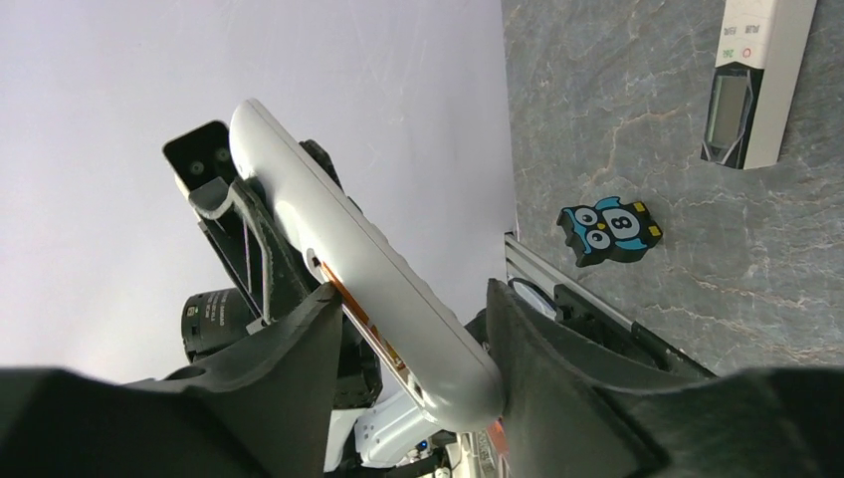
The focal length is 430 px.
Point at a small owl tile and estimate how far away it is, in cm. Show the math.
Position in the image: (610, 228)
Edges: (566, 242), (654, 221)
Apparent size = sqrt((654 - 566)^2 + (242 - 221)^2) = 90 px
Actual size: about 7.2 cm
Distance = focal length * actual size / apparent size = 430 * 7.2 / 90 = 34.4 cm
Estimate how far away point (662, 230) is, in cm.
33.4
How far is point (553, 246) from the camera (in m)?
0.55
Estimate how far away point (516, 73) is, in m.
0.58
